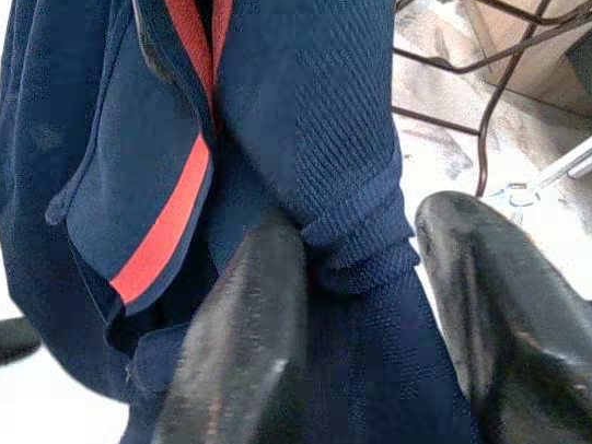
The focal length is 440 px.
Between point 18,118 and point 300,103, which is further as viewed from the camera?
point 18,118

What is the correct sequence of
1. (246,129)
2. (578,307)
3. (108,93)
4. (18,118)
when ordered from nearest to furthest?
(578,307)
(246,129)
(108,93)
(18,118)

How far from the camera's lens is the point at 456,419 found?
72mm

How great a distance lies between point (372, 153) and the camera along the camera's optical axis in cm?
7.9

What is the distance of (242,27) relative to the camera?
0.275ft

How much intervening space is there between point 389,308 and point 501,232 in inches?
0.96

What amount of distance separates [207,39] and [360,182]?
5.0cm

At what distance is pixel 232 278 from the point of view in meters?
0.070

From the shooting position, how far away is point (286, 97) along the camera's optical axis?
8.1 centimetres

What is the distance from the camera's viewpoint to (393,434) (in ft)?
0.262

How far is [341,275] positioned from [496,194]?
88.5 cm

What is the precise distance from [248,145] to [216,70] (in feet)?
0.064

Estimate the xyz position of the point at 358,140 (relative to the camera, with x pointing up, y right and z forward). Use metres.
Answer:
(0.014, 0.011, 0.078)

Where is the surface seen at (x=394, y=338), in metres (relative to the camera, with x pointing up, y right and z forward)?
(-0.022, 0.018, 0.084)

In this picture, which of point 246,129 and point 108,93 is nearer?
point 246,129

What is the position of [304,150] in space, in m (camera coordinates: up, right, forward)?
(0.013, 0.002, 0.081)

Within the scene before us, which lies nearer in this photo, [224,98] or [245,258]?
[245,258]

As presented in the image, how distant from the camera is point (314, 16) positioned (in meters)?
0.074

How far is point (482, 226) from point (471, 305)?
0.044ft

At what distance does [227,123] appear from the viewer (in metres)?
0.098

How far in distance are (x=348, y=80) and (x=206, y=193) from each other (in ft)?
0.177

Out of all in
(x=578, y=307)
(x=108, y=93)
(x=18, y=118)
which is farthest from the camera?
(x=18, y=118)

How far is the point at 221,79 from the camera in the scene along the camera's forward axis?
9.3cm
